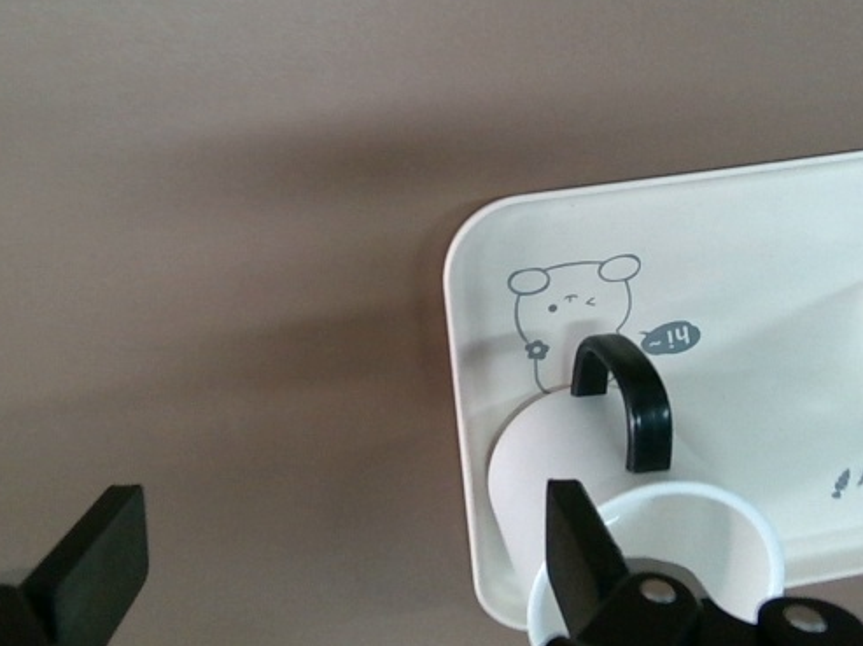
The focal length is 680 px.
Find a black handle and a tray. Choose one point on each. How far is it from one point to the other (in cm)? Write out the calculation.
Black handle: at (603, 354), depth ≈ 25.9 cm
Tray: at (734, 272), depth ≈ 30.4 cm
Difference across the image ≈ 7.9 cm
Depth difference = 30.4 - 25.9 = 4.5 cm
Straight-line distance = √(difference across the image² + depth difference²) = √(7.9² + 4.5²) = 9.1 cm
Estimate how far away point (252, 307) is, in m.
0.287
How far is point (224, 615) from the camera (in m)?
0.323
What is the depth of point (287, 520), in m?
0.314
